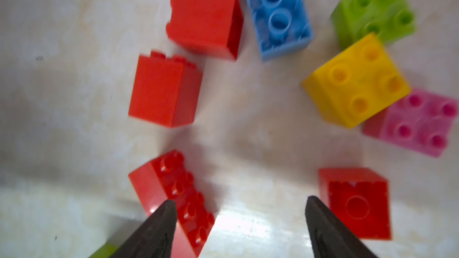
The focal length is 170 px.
How far does the hand have to reach forward to get level with the lime brick located at 376,11?
Answer:
4.9 cm.
Sideways adjustment for the lime brick located at 376,11?
Answer:
Right by 7.7 cm.
What is the vertical displacement of the lime brick located at 376,11 from the gripper axis in the gripper's own frame?
Answer:
Up by 9.1 cm.
